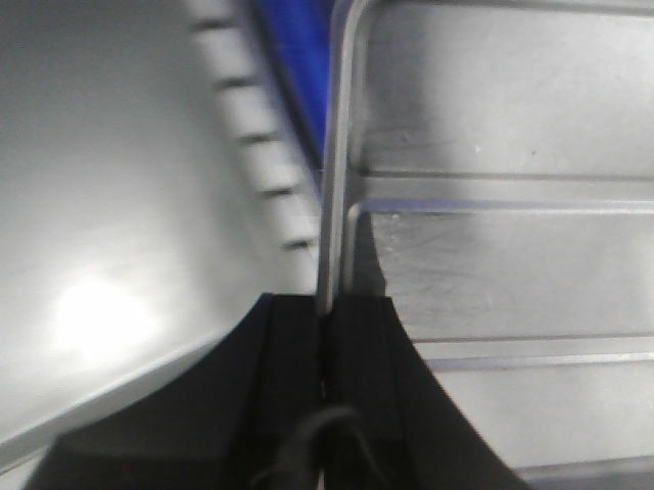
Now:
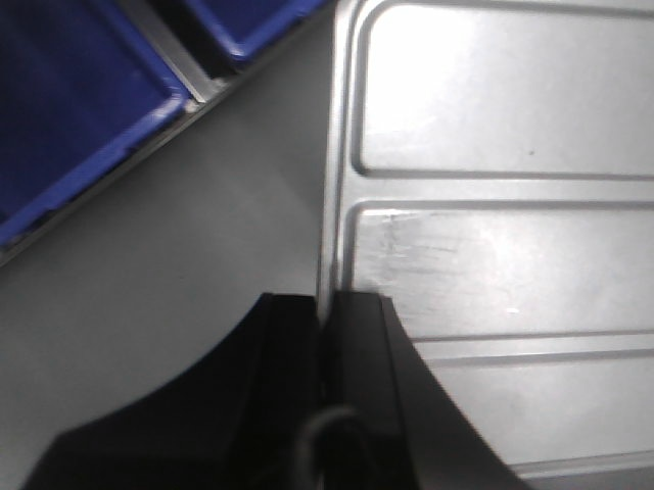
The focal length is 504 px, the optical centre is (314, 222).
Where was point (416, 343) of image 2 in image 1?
[416, 344]
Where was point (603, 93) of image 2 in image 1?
[608, 91]
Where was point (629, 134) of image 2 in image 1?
[636, 132]
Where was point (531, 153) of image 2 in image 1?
[532, 154]
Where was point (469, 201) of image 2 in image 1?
[473, 201]
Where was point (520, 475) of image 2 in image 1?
[527, 476]
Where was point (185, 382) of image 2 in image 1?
on the gripper
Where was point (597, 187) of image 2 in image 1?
[603, 186]
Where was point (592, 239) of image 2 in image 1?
[598, 239]
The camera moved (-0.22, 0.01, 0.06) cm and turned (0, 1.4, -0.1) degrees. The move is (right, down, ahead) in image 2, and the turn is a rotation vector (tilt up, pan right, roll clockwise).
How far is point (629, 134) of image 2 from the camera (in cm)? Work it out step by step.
In image 1: (636, 132)
Lens distortion: small
Without the rotation = (636, 132) rotated by (0, -1.4, 0.1) degrees = (619, 134)
Shift in x = 619 − 629 = -10 px
Pixels from centre = 619 − 314 = 305 px
Depth = (focal length × move right − pixels from centre × move ahead) ÷ shift = (504 × (-0.22) − 305 × 0.06) ÷ (-10) = (-110.88 − 18.3) ÷ (-10) = -129.18 ÷ (-10) = 12.9 cm
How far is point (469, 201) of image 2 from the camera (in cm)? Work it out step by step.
In image 1: (473, 201)
Lens distortion: small
Without the rotation = (473, 201) rotated by (0, -1.4, 0.1) degrees = (460, 201)
Shift in x = 460 − 469 = -9 px, too small to triangulate
Depth by eye ≈ 12.9 cm
